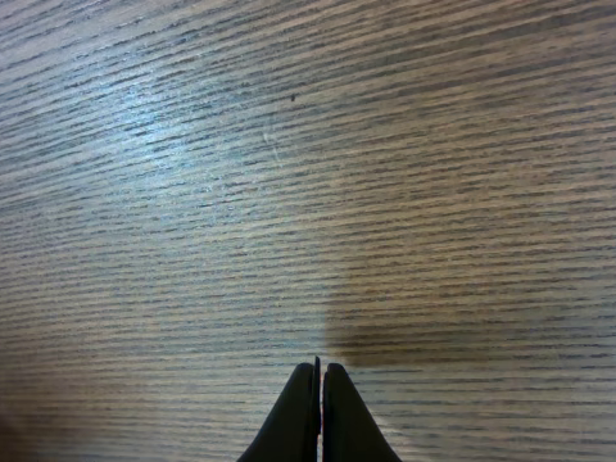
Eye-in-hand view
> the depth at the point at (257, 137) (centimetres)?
10.1 cm.
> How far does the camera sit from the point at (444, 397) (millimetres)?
103 mm.
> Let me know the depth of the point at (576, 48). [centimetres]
7.8 cm.
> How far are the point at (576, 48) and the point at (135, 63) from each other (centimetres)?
9.9 cm.
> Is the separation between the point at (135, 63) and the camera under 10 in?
Yes.
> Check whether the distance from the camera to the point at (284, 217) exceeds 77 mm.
Yes.
